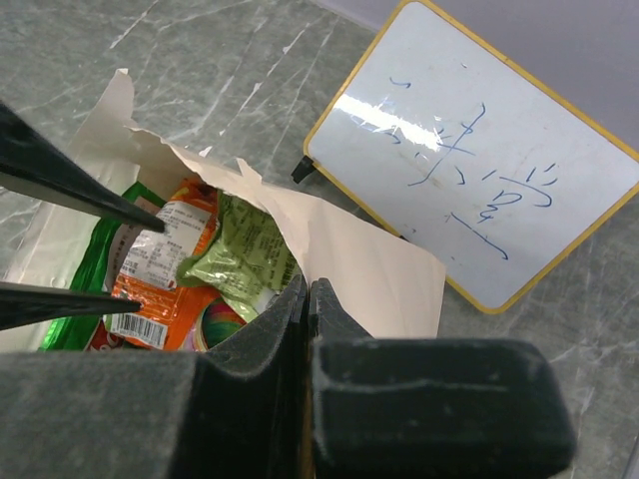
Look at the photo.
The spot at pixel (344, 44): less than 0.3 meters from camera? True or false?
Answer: False.
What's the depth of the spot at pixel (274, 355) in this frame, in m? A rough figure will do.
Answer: 0.07
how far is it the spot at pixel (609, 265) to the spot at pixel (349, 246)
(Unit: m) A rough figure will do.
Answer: 0.41
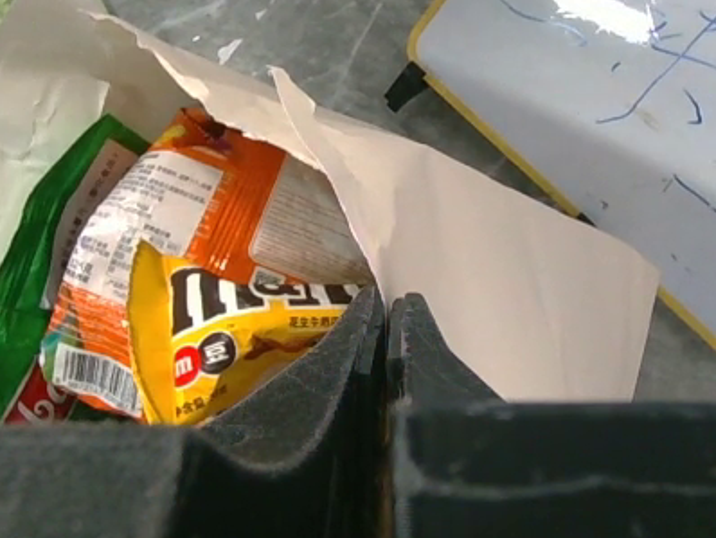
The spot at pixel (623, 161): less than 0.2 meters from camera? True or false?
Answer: False.
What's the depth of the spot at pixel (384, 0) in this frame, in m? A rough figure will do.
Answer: 0.51
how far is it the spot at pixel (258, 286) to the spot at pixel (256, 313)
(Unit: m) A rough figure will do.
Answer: 0.01
